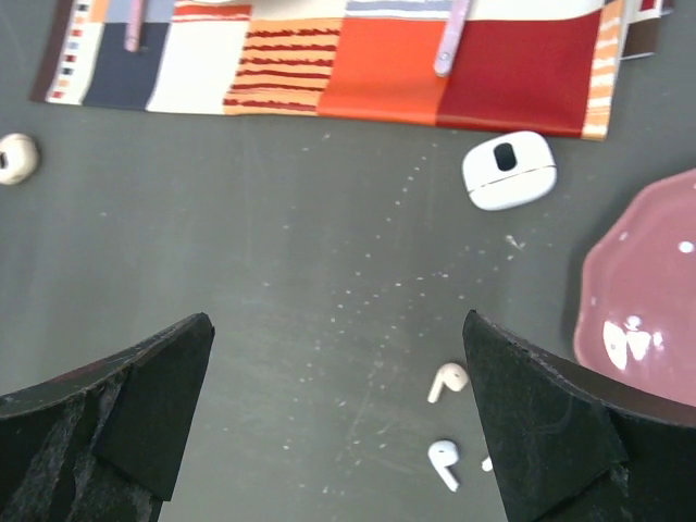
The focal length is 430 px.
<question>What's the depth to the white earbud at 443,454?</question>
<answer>about 0.274m</answer>
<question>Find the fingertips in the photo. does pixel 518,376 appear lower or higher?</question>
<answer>lower</answer>
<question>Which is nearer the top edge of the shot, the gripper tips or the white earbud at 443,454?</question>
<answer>the gripper tips</answer>
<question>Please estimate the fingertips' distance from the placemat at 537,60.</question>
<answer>about 0.239m</answer>
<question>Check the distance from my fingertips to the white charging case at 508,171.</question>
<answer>about 0.170m</answer>
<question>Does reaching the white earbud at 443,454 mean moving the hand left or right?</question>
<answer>right</answer>
